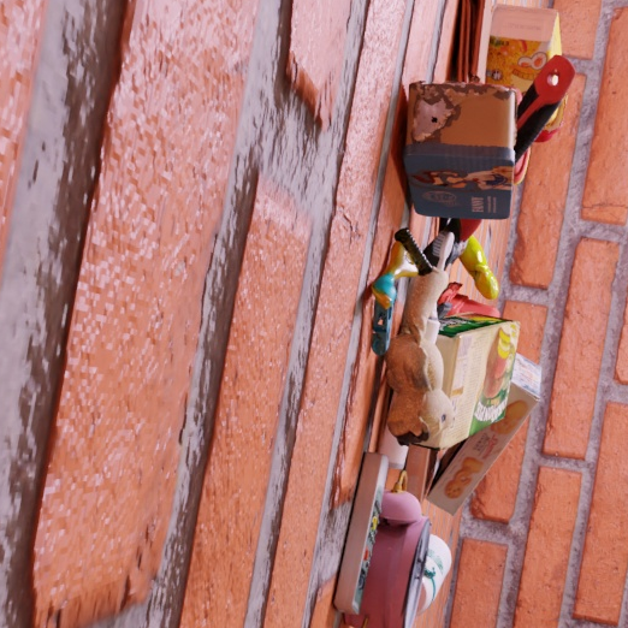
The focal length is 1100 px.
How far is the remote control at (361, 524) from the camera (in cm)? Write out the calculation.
Edges: (378, 452), (343, 613)
Real size parallel to the image plane ≈ 13.9 cm
Size in the image = sqrt((378 - 343)^2 + (613 - 452)^2) = 165 px
Depth = focal length * real size / size in the image = 1100 * 13.9 / 165 = 92.7 cm
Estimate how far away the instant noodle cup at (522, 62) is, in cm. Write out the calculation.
Edges: (538, 8), (538, 141)
Real size parallel to the image plane ≈ 15.3 cm
Size in the image = 141 - 8 = 133 px
Depth = focal length * real size / size in the image = 1100 * 15.3 / 133 = 126.5 cm
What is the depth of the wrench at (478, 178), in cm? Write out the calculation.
Edges: (566, 58), (478, 288)
Real size parallel to the image plane ≈ 22.3 cm
Size in the image = sqrt((566 - 478)^2 + (288 - 58)^2) = 246 px
Depth = focal length * real size / size in the image = 1100 * 22.3 / 246 = 99.7 cm
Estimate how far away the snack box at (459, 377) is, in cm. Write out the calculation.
Edges: (453, 316), (453, 446)
Real size parallel to the image plane ≈ 13.4 cm
Size in the image = 446 - 316 = 130 px
Depth = focal length * real size / size in the image = 1100 * 13.4 / 130 = 113.4 cm
